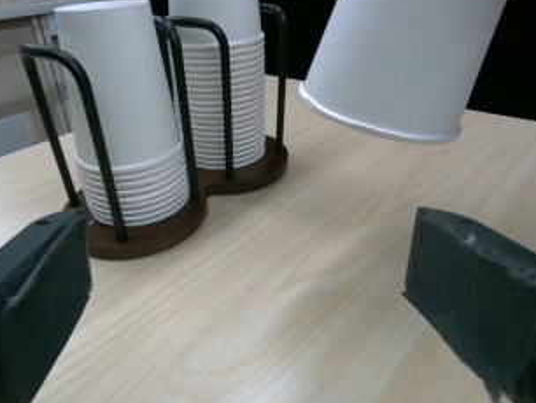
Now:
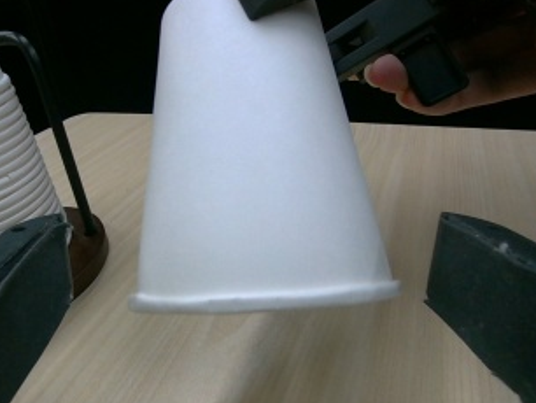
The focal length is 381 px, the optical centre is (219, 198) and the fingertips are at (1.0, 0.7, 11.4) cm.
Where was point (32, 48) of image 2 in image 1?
[283, 15]
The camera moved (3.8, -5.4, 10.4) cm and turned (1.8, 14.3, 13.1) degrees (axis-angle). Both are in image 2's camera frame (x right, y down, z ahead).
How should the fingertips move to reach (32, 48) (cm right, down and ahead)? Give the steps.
Same point in image 1: (283, 15)
Lens distortion: small
Without the rotation = (283, 15) rotated by (-1.8, -14.3, -13.1) degrees = (147, 30)
Parallax in x = 147 − 32 = 115 px
Pixels from centre = 147 − 219 = -72 px
Depth = (focal length × move right − pixels from centre × move ahead) / parallax = (381 × 3.8 − (-72) × 10.4) / 115 = (1447.8 − (-748.8)) / 115 = 2196.6 / 115 = 19.1 cm
Right of the camera = (x − centre x) × depth / focal length = (32 − 219) × 19.1 / 381 = -9.4 cm
Down from the camera = (y − centre y) × depth / focal length = (48 − 198) × 19.1 / 381 = -7.5 cm
From the fingertips = (right, down, depth) − fingertips = (-9.4, -7.5, 19.1) − (1.0, 0.7, 11.4) = (-10.4, -8.2, 7.7) cm
Would the fingertips close on that exact spot? no
